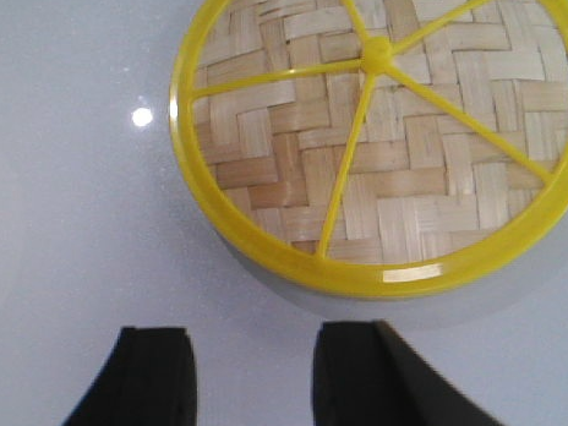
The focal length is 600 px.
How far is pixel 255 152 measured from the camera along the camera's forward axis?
303 mm

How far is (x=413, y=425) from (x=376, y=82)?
0.235m

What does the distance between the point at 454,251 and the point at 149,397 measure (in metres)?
0.222

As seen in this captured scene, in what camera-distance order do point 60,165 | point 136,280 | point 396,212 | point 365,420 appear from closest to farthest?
point 365,420
point 396,212
point 136,280
point 60,165

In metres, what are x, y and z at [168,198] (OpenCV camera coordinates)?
(-0.064, -0.008, 0.329)

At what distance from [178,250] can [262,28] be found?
0.127m

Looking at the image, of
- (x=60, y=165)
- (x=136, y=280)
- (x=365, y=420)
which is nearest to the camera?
(x=365, y=420)

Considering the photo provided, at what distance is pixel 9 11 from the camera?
37.8 cm

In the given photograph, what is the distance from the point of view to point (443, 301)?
301 millimetres

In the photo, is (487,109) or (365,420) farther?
(487,109)

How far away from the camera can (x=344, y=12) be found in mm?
313

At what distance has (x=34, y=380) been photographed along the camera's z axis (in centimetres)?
30.3

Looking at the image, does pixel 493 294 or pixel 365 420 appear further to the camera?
pixel 493 294

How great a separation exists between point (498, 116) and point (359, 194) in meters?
0.076

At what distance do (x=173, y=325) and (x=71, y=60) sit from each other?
17.7 centimetres

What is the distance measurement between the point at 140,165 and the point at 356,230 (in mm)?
130

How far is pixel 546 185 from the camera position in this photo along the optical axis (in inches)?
11.54

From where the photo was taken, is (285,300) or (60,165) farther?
(60,165)

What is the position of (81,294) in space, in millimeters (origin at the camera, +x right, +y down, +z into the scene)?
(-108, 43, 316)

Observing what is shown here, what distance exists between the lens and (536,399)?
285 millimetres

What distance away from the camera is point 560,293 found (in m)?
0.299

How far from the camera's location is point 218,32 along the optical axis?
0.333 meters

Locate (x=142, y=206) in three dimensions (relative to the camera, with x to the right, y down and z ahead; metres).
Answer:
(-0.078, -0.004, 0.329)
